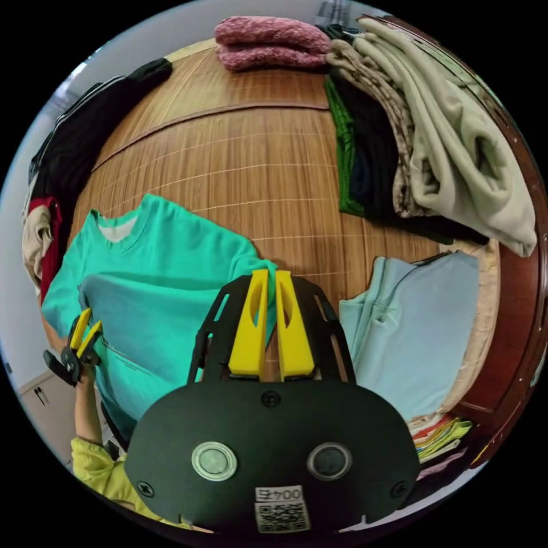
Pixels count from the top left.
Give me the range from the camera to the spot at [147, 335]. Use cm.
30.9 cm
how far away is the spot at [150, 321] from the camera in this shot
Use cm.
30.3 cm
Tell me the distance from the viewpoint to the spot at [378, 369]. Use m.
0.214 m
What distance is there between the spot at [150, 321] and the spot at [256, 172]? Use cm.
41.2 cm
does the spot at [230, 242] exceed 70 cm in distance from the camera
no
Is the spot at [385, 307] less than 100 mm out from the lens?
no
